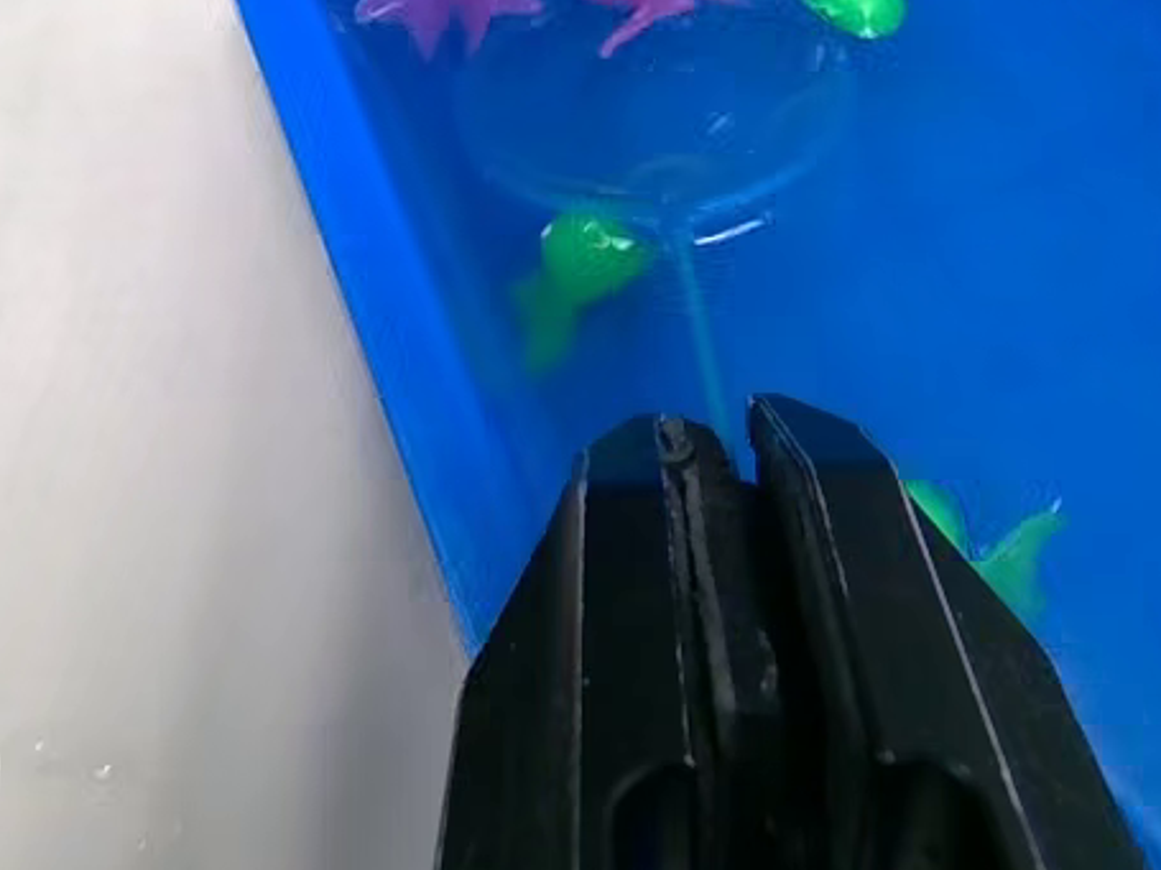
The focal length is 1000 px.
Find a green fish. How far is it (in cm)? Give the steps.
Pixel: (593, 256)
Opposite edges: (523, 325), (619, 223)
Span in pixels = √((619 - 523)² + (325 - 223)²) = 140 px
Real span ≈ 2.5 cm
Depth = focal length · real span / span in pixels = 1000 · 2.5 / 140 = 17.9 cm
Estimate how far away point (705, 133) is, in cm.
18.5
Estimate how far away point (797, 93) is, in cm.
18.8
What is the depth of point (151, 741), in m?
0.18
